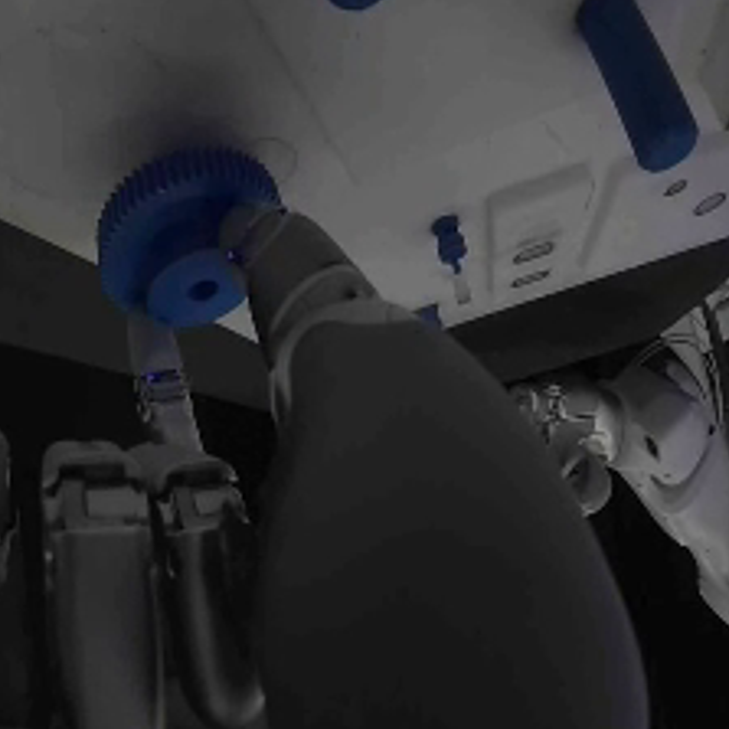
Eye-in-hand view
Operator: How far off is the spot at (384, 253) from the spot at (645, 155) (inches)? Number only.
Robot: 6.0
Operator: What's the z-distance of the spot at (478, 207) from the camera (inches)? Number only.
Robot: 8.3
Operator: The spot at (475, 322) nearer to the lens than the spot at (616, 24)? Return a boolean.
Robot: false
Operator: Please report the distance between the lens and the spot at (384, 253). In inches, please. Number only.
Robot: 9.1
